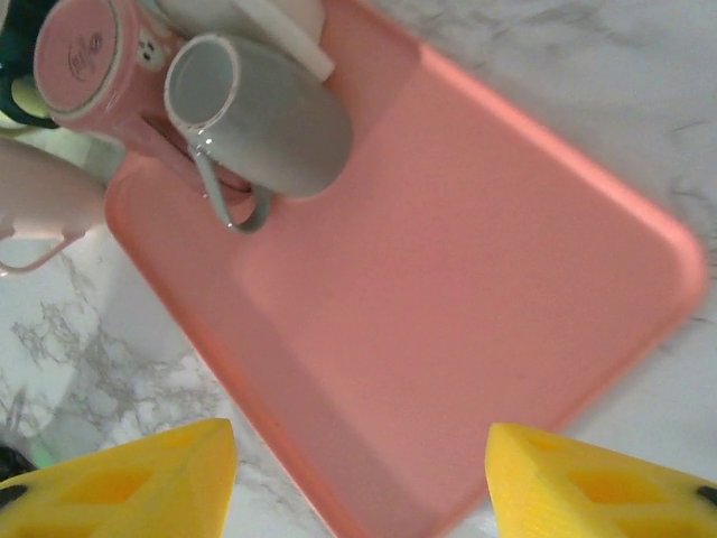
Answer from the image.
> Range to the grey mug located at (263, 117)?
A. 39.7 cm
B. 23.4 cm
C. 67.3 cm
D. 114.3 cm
B
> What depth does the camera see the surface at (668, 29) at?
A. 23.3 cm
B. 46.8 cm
A
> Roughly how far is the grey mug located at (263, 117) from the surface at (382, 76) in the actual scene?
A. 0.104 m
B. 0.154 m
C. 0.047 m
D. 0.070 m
A
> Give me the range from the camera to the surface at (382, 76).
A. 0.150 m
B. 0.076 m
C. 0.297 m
C
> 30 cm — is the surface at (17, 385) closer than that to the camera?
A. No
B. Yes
A
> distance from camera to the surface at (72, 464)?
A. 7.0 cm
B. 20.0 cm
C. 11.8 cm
A
